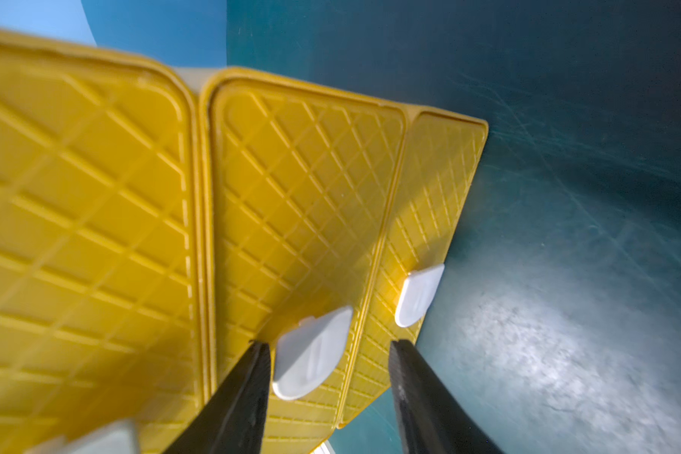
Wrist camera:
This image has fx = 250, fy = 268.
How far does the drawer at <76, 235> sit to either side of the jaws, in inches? Left: 2.3 in
